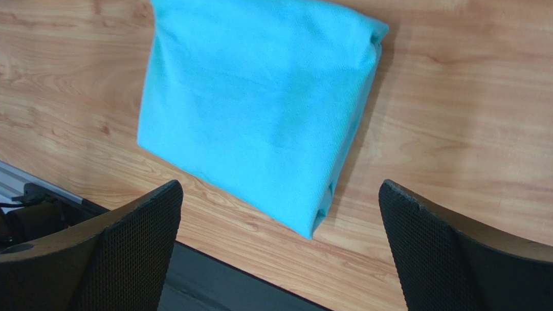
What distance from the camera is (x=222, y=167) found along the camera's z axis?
33.1cm

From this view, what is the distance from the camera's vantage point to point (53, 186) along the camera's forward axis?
54.4 cm

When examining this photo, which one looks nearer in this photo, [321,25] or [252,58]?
[321,25]

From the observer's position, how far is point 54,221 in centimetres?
50.6

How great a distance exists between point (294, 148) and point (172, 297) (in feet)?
0.932

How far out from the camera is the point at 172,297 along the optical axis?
0.438 metres

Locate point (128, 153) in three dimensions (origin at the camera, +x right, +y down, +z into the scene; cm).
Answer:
(-19.7, -0.3, 44.4)

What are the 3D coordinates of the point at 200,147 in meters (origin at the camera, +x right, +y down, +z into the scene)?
(-0.078, -0.008, 0.342)

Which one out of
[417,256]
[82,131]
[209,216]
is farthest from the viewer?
[82,131]

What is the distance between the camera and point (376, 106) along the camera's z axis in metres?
0.280

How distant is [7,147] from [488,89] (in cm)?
73.9

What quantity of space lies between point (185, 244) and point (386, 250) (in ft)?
0.809

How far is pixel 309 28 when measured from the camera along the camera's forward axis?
0.272 meters

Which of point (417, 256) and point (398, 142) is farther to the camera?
point (398, 142)

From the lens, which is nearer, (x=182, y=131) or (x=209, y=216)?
(x=182, y=131)

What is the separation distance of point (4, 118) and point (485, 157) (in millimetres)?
732

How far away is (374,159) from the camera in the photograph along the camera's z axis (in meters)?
0.288

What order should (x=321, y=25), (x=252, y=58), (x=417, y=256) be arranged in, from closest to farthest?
(x=417, y=256) < (x=321, y=25) < (x=252, y=58)

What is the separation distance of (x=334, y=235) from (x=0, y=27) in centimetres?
63.6

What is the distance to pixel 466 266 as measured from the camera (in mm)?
78

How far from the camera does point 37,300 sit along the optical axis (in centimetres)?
6.4

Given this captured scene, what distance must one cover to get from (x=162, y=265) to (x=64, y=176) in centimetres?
49.6

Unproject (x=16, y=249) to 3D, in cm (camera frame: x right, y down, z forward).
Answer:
(-5.9, 2.2, 7.7)
